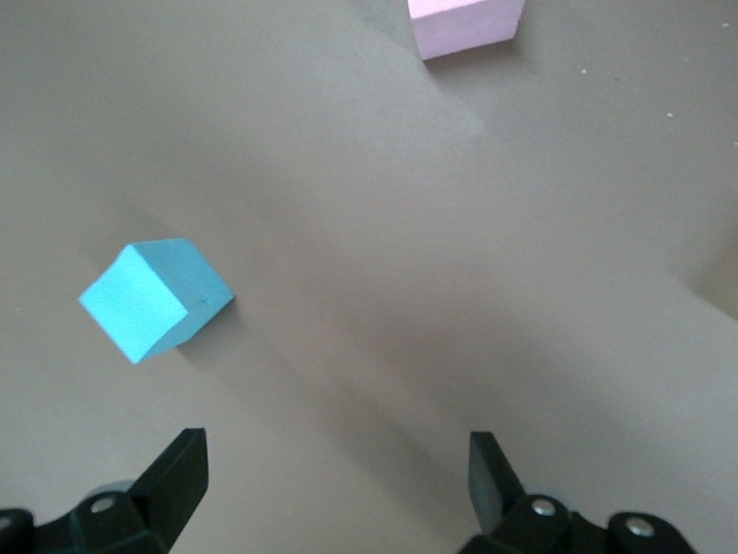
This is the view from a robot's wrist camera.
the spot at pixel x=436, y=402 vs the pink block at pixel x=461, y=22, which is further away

The spot at pixel x=436, y=402

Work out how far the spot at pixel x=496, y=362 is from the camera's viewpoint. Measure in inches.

12.4 in

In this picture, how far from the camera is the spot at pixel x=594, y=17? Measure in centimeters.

27.0 cm

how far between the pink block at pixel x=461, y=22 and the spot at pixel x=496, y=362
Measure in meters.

0.217 m

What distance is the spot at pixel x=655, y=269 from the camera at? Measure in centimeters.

28.4 cm

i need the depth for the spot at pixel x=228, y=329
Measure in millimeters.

355 mm

